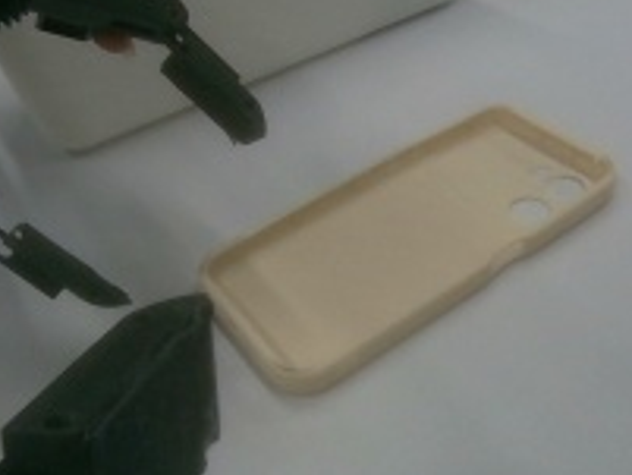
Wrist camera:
For this image, determine the depth of the point at [554, 11].
40.7 centimeters
Tell me the distance between the camera and the point at [158, 297].
28.4 centimeters
I want to know how far the point at [328, 243] is from the camera.
28.7 centimeters
the depth at the point at [293, 246]?
29.0 centimeters
Depth estimate for the point at [300, 83], please.
38.8 centimeters
